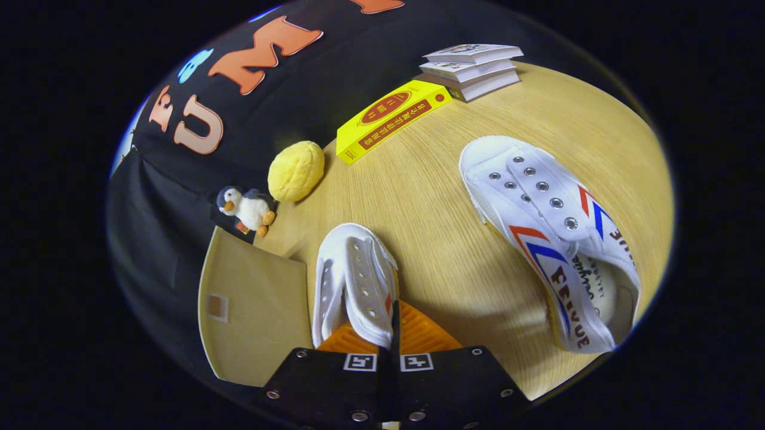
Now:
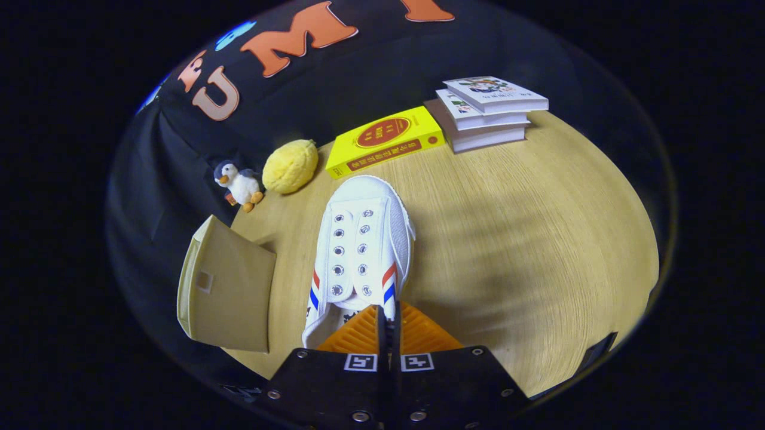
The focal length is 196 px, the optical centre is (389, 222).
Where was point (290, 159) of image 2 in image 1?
[295, 158]
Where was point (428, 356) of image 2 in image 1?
on the gripper
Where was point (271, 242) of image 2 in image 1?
[297, 252]
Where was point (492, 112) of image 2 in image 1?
[482, 62]
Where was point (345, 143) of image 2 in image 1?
[350, 128]
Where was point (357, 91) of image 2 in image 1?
[340, 86]
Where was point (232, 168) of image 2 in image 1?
[235, 193]
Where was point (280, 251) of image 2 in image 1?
[309, 260]
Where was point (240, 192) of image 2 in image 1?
[250, 217]
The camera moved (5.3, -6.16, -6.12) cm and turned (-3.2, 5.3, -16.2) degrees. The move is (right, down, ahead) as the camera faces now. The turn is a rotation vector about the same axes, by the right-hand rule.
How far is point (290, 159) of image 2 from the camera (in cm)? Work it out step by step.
Same point in image 1: (295, 158)
Lens distortion: too large to triangulate
Depth by eye ≈ 39.6 cm
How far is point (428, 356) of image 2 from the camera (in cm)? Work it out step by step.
Same point in image 1: it moves with the camera, so can't triangulate
Depth by eye ≈ 6.5 cm
